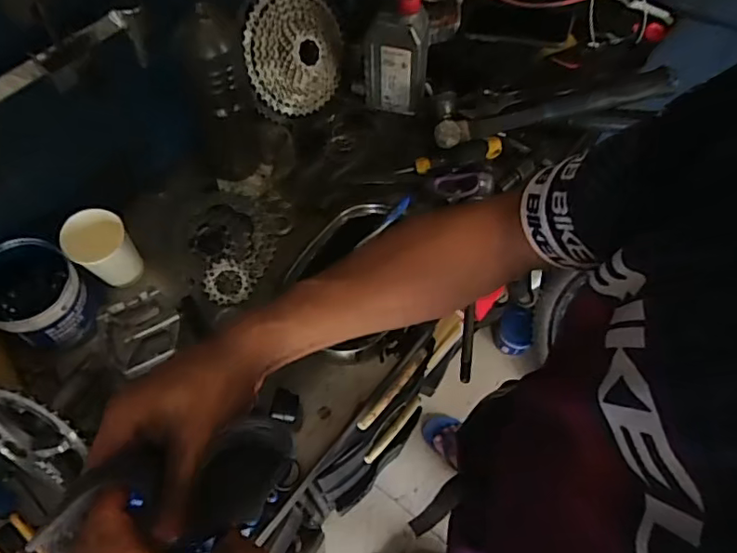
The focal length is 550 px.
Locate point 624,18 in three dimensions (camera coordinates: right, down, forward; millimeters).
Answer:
(422, -427, 925)

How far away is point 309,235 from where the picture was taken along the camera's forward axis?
733 mm

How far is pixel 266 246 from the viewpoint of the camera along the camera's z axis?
714 mm

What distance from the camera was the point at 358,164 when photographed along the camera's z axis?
2.607 feet

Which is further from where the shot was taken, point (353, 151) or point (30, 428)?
point (353, 151)

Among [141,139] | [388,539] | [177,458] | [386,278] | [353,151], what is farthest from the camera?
[388,539]

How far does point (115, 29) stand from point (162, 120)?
0.167 meters

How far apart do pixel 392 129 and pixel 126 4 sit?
382mm

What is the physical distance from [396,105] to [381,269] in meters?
0.477

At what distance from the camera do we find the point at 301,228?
2.408ft

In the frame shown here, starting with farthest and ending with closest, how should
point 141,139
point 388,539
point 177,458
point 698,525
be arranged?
point 388,539
point 141,139
point 177,458
point 698,525

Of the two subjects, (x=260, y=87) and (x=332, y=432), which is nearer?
(x=332, y=432)

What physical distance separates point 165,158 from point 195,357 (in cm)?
48.0

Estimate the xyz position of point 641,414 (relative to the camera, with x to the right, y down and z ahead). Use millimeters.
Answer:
(135, 69, 271)

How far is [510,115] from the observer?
30.06 inches

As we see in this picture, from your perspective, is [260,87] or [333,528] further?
[333,528]

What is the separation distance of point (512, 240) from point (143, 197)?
52.0 centimetres

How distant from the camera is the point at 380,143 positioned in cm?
81.3

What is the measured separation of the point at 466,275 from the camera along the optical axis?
0.434 metres

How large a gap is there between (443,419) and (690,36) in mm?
986

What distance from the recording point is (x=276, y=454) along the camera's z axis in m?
0.323

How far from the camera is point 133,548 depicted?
260 millimetres

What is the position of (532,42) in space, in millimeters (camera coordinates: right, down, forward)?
(239, -343, 817)
